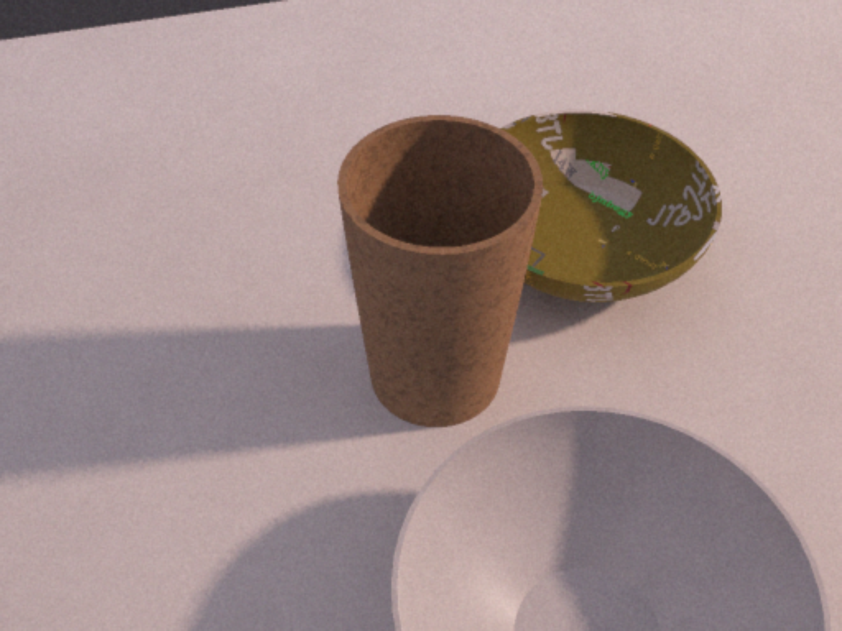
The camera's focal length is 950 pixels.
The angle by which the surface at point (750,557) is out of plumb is 40 degrees.
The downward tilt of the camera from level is 50 degrees.
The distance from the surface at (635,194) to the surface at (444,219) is 4.9 in.
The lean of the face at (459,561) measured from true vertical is 48 degrees.
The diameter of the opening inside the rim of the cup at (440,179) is 2.4 in.
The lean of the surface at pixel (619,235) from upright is 90 degrees.
